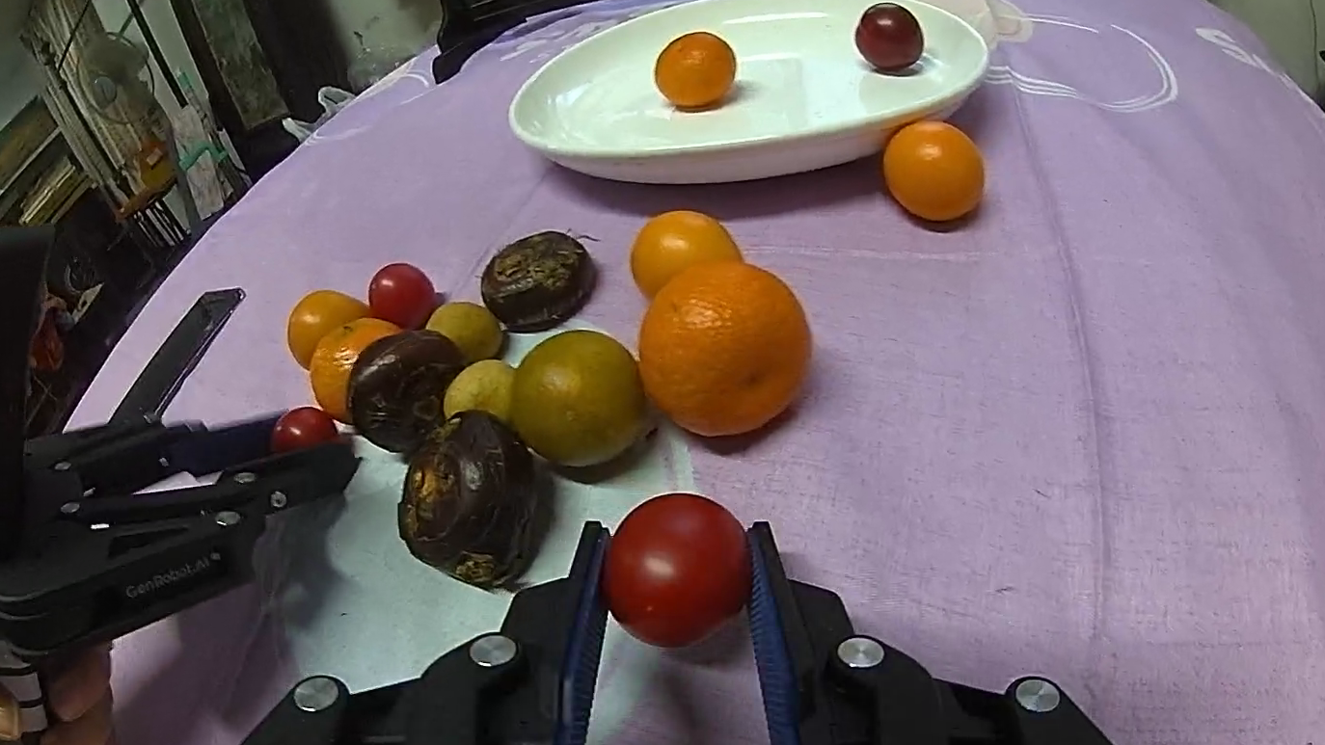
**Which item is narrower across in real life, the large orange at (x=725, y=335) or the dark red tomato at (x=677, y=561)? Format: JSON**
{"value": "dark red tomato"}

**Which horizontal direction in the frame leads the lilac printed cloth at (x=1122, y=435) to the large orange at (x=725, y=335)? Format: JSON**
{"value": "left"}

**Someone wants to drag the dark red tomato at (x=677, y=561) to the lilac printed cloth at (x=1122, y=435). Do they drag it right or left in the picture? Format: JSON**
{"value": "right"}

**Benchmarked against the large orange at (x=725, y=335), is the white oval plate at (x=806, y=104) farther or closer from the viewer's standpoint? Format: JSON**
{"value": "farther"}

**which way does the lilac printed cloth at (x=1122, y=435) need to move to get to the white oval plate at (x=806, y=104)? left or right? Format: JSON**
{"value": "left"}

